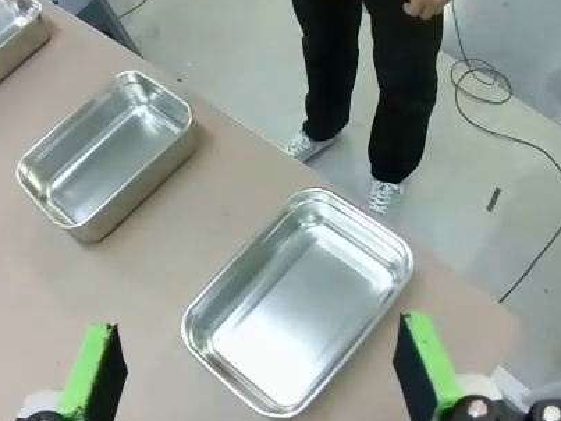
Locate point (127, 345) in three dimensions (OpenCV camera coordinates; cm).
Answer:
(-14.4, 13.0, 45.3)

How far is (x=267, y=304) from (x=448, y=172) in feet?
4.064

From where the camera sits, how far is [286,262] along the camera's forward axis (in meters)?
0.477

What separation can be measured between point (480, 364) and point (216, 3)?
6.485 feet

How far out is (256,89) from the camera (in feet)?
5.861

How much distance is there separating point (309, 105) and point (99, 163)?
1007mm

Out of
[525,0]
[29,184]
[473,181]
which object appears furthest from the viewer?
[525,0]

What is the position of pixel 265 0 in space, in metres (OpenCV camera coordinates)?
(-0.054, -0.895, 2.023)

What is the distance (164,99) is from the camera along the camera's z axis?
542 millimetres

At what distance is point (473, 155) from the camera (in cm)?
157.2

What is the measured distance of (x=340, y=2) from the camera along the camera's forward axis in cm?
104.9

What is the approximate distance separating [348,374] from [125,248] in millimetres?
255

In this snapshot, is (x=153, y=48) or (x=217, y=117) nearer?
(x=217, y=117)

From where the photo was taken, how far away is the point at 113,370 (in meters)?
0.127

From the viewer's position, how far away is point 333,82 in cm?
134.7

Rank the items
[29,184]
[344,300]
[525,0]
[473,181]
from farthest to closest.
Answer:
[525,0], [473,181], [29,184], [344,300]

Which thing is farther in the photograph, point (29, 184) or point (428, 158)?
point (428, 158)

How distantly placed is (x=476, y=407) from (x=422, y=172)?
1.532 m

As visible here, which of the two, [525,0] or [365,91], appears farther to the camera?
[525,0]

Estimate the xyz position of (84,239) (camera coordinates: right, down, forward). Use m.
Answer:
(-0.199, 0.030, 0.484)

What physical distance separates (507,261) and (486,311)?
1.070 meters

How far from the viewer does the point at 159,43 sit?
6.430 ft

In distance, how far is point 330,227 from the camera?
481 millimetres
